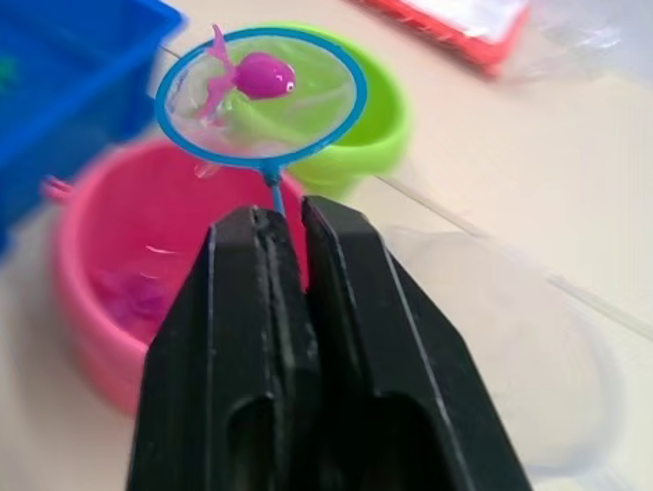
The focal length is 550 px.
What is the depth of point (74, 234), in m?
0.202
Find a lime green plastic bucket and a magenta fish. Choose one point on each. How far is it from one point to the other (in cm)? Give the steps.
Lime green plastic bucket: pixel (373, 146), depth ≈ 29.4 cm
Magenta fish: pixel (261, 77), depth ≈ 18.8 cm
Difference in the image plane ≈ 6.6 cm
Depth difference = 29.4 - 18.8 = 10.6 cm
Distance = √(difference in the image plane² + depth difference²) = √(6.6² + 10.6²) = 12.5 cm
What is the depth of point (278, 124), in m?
0.179
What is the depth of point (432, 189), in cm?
40.2
